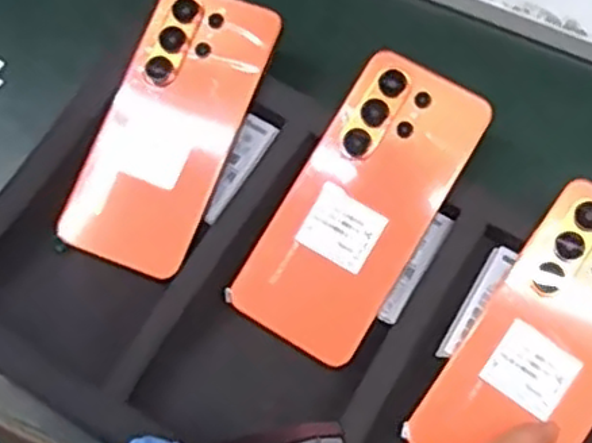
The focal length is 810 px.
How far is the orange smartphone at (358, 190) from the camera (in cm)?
45.5
